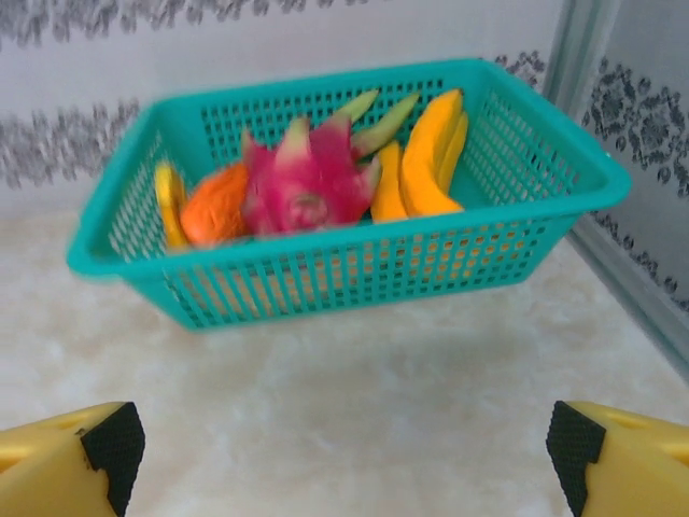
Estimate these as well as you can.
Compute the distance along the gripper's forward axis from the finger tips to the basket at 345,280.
18.9 cm
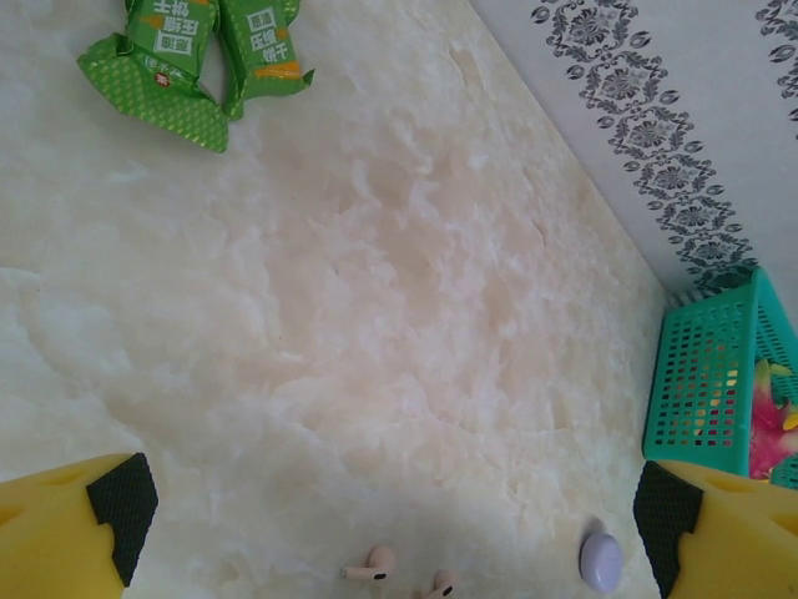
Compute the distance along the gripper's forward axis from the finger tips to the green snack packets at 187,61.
18.3 cm
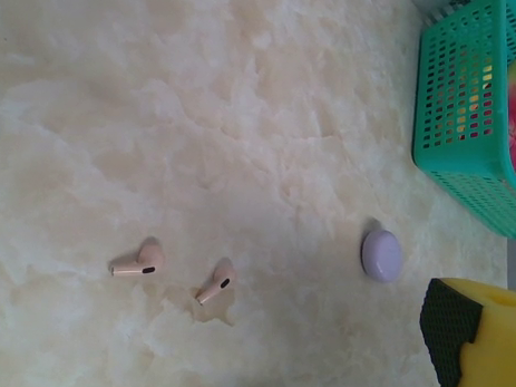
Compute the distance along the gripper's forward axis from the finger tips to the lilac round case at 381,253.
24.5 cm
